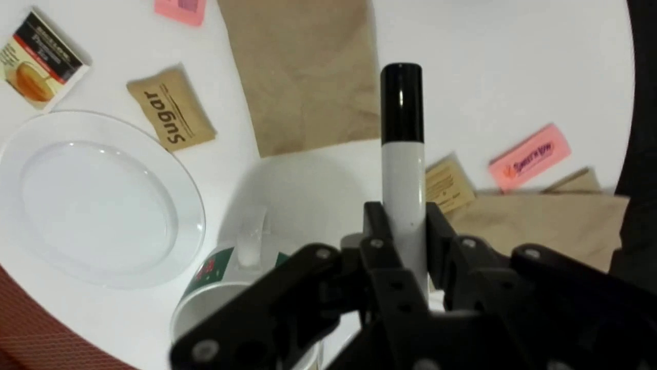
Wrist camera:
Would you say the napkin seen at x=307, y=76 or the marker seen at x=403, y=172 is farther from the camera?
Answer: The napkin.
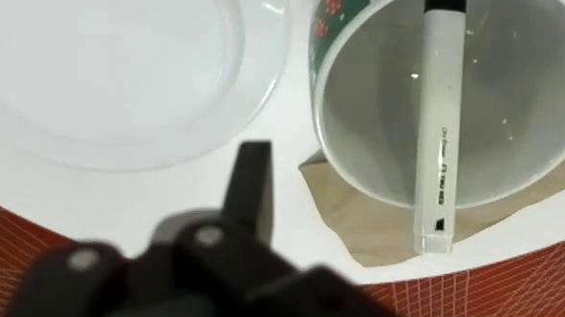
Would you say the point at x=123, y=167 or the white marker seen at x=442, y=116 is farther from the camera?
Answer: The point at x=123, y=167.
